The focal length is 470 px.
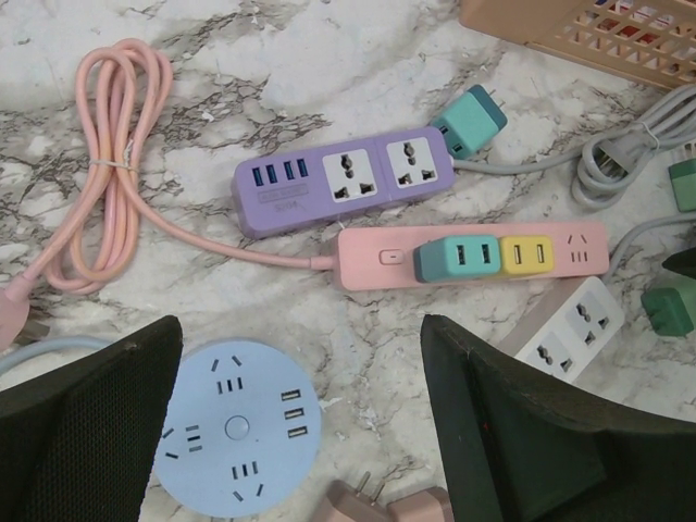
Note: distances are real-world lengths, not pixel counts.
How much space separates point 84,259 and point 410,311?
23.3 cm

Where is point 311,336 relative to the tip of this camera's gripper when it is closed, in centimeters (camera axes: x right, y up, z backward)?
(-1.2, -3.4, -19.1)

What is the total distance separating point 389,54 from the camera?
386 millimetres

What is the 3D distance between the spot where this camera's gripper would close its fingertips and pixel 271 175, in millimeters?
186

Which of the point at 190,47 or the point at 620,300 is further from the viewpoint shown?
the point at 620,300

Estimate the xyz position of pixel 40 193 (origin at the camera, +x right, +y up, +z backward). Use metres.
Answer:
(-0.201, 0.044, -0.296)

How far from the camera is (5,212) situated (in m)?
0.288

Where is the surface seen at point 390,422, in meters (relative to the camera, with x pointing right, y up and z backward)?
(0.032, -0.120, -0.349)

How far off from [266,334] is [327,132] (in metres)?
0.159

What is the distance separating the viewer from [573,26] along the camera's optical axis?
401mm

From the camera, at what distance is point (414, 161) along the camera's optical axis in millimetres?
347

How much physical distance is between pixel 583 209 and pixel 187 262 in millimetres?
339

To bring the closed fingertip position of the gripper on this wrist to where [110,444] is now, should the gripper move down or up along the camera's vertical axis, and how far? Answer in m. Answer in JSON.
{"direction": "down", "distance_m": 0.018}

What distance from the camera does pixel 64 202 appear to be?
11.81 inches

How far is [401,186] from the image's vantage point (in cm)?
34.0

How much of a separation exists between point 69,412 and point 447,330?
90 millimetres

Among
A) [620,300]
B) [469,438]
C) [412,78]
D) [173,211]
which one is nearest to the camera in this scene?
[469,438]

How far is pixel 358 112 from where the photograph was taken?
0.372m

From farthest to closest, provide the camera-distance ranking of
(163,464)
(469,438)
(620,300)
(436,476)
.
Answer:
(620,300) > (436,476) > (163,464) > (469,438)

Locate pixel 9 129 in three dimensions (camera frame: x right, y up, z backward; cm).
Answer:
(-22.1, 8.6, -29.5)

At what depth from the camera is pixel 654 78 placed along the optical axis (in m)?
0.456

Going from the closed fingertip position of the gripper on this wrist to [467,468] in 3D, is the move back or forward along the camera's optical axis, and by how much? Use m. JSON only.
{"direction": "back", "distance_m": 0.040}

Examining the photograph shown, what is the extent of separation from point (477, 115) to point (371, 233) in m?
0.132

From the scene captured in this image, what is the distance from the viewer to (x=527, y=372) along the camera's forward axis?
0.098 meters

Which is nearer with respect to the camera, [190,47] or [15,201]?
[15,201]

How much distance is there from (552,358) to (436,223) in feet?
0.443

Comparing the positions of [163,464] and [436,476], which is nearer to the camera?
[163,464]
